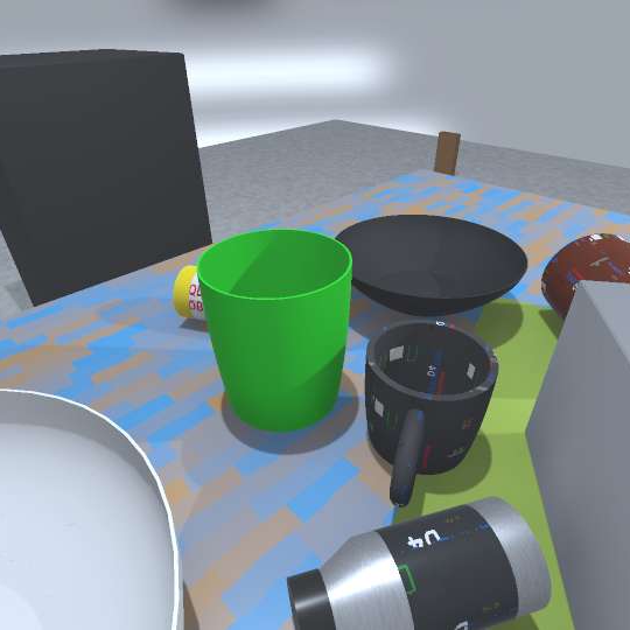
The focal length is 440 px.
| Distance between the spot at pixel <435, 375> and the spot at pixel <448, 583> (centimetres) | 14.1 |
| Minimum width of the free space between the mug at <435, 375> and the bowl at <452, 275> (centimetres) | 4.8 |
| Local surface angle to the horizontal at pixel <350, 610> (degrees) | 39 |
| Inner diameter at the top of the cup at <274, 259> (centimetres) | 8.8 |
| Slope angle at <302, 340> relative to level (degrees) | 89 |
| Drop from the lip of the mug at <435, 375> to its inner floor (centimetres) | 6.1 |
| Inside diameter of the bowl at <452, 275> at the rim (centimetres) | 16.3 |
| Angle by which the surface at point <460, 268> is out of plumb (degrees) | 53 |
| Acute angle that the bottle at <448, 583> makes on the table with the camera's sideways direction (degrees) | 17 |
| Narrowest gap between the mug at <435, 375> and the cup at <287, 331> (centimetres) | 1.6 |
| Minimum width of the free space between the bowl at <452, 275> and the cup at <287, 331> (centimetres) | 4.4 |
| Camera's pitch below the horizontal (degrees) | 34 |
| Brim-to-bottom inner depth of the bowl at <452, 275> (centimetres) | 4.3 |
